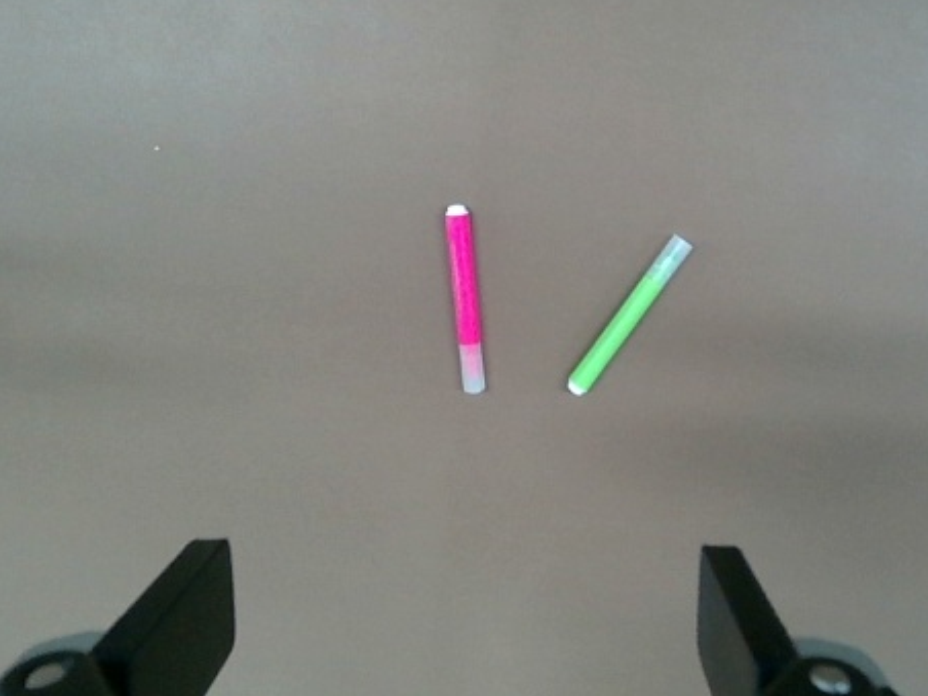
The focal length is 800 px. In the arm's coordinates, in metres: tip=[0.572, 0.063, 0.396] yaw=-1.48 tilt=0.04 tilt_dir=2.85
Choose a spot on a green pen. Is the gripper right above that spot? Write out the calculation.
Green pen: pixel (674, 253)
Spot straight below the gripper: (513, 276)
Error right in the image ≈ 0.111 m
Error up in the image ≈ 0.016 m
Image right, in the arm's axes = (cos(yaw), sin(yaw)) = (cos(-1.48), sin(-1.48)) = (0.091, -0.996)
Image up, in the arm's axes = (-sin(yaw), cos(yaw)) = (0.996, 0.091)
Move = error right * image right + error up * image up = 0.111 * (0.091, -0.996) + 0.016 * (0.996, 0.091) = (0.026, -0.109) m
Target = tip + move = (0.572, 0.063) + (0.026, -0.109) = (0.598, -0.046) m
Distance to move = sqrt(0.026^2 + (-0.109)^2) = 0.112 m
Lined up (within 0.02 m)? 0.112 >= 0.02, so no
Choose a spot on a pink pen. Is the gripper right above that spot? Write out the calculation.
Pink pen: pixel (454, 220)
Spot straight below the gripper: (513, 276)
Error right in the image ≈ -0.040 m
Error up in the image ≈ 0.040 m
Image right, in the arm's axes = (cos(yaw), sin(yaw)) = (cos(-1.48), sin(-1.48)) = (0.091, -0.996)
Image up, in the arm's axes = (-sin(yaw), cos(yaw)) = (0.996, 0.091)
Move = error right * image right + error up * image up = -0.040 * (0.091, -0.996) + 0.040 * (0.996, 0.091) = (0.036, 0.043) m
Target = tip + move = (0.572, 0.063) + (0.036, 0.043) = (0.608, 0.106) m
Distance to move = sqrt(0.036^2 + 0.043^2) = 0.056 m
Lined up (within 0.02 m)? 0.056 >= 0.02, so no
